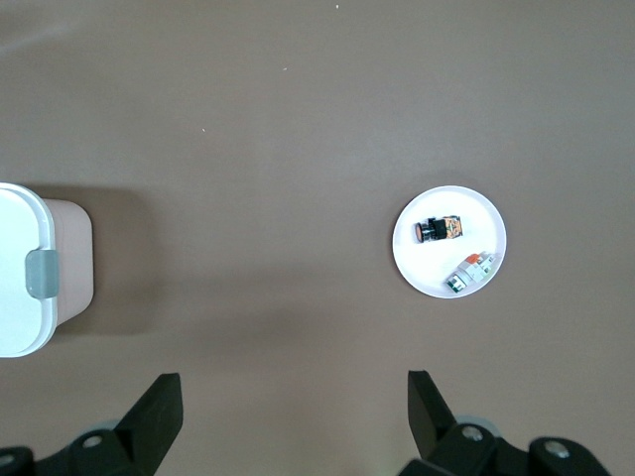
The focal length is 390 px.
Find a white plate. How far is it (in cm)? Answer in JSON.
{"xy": [427, 263], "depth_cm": 64.2}
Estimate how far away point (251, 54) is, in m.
0.62
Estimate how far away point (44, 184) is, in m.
0.65
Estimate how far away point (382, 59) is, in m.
0.62
